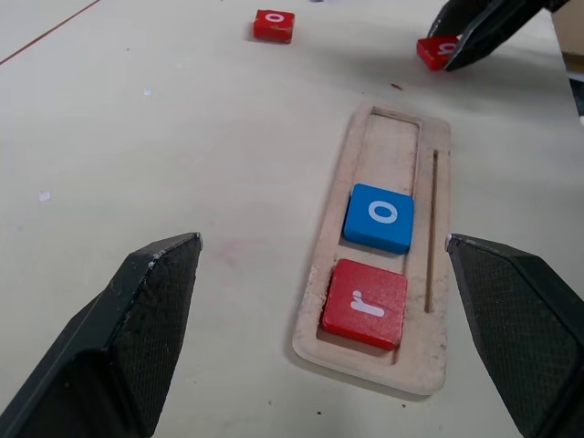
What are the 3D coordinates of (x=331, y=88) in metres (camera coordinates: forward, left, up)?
(0.245, -0.027, 0.091)

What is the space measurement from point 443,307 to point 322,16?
0.268 meters

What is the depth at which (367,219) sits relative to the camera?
0.553ft

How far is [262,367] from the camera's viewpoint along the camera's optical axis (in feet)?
0.437

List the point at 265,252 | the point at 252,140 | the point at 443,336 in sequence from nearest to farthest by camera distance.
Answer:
the point at 443,336 < the point at 265,252 < the point at 252,140

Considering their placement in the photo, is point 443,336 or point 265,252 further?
point 265,252

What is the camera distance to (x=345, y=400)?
0.129 m

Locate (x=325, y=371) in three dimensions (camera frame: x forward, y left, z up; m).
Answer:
(0.135, -0.013, -0.057)

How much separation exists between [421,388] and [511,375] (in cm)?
6.4

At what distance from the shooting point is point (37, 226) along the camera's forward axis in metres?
0.159

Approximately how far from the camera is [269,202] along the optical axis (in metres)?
0.181

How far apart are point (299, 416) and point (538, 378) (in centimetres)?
8.3

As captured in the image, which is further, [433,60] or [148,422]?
[433,60]

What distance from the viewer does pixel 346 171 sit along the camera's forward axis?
19.2cm

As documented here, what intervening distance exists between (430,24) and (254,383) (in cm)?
33.1

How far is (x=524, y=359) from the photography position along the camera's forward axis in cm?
6.9

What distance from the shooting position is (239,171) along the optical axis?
7.54 inches

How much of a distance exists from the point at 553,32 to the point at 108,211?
16.25 inches

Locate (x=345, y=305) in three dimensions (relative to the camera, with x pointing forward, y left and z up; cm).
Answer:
(14.1, -2.1, -3.3)

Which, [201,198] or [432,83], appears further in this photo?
[432,83]

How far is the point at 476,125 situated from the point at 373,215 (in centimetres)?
12.0

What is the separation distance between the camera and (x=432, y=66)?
26.6cm

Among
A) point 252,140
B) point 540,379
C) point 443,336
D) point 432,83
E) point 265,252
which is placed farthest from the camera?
point 432,83
